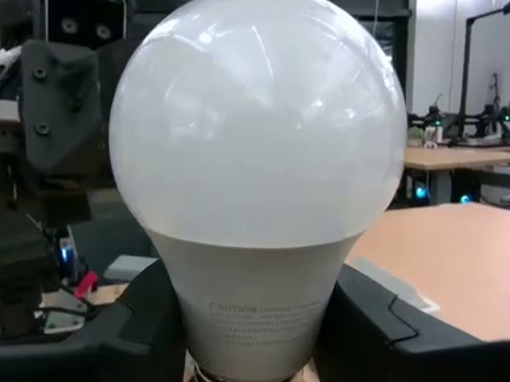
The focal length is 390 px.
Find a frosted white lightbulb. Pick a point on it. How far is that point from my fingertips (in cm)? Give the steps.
Where the fingertips would meet: at (259, 266), depth ~ 10.9 cm
Frosted white lightbulb: at (256, 167), depth ~ 6.0 cm
Ahead = object depth - fingertip depth = 6.0 - 10.9 = -4.9 cm
Right of the fingertips ~ -0.5 cm
Down from the fingertips ~ -2.3 cm
Distance = sqrt(ahead**2 + right**2 + down**2) = sqrt((-4.9)**2 + (-0.5)**2 + (-2.3)**2) = 5.4 cm
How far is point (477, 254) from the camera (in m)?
0.76
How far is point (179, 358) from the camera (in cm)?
7.8
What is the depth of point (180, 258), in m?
0.07
